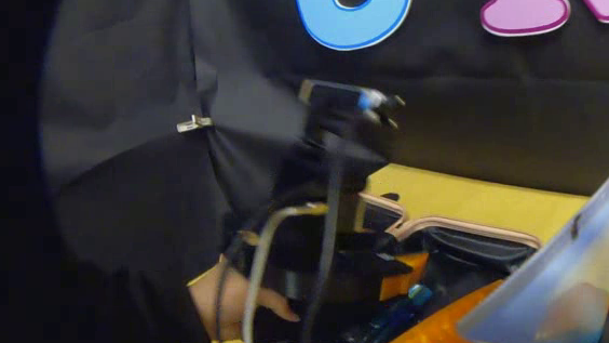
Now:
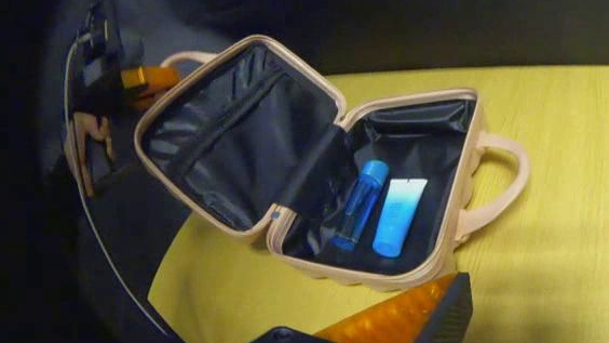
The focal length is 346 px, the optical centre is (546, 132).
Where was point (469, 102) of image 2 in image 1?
[531, 248]
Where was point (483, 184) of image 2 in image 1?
hidden
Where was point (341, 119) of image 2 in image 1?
[398, 227]
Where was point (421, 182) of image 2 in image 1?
hidden
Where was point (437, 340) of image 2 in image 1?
on the gripper
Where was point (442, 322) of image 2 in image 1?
on the gripper
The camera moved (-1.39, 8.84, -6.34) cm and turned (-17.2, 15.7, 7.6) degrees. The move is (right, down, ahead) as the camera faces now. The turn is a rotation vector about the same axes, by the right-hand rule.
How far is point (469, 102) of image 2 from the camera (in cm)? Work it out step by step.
Same point in image 1: (531, 248)
Lens distortion: too large to triangulate
Depth by eye ≈ 45.7 cm
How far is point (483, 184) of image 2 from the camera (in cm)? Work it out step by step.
Same point in image 1: hidden, so can't triangulate
Depth by eye ≈ 42.9 cm
